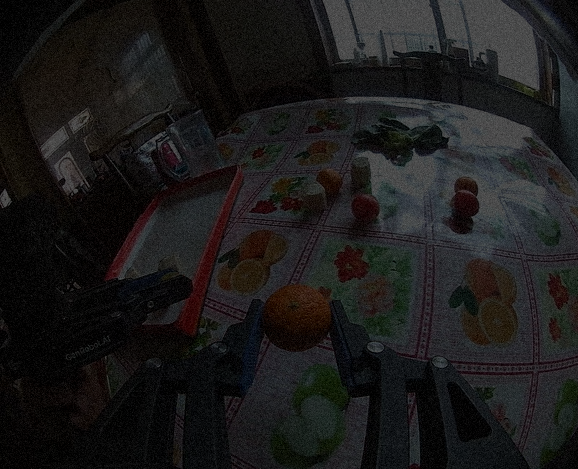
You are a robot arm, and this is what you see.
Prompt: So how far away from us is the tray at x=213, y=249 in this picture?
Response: ~24.6 centimeters.

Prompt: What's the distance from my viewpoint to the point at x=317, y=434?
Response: ~11.3 centimeters.

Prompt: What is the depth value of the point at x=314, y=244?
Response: ~23.4 centimeters.

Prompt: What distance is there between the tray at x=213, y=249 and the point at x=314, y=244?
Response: ~11.5 centimeters.

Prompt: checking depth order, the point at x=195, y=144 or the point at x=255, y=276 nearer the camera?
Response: The point at x=255, y=276.

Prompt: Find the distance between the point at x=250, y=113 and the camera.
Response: ~53.4 centimeters.

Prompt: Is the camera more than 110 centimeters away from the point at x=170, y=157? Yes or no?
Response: No.

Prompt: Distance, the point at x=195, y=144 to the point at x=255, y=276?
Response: ~29.8 centimeters.

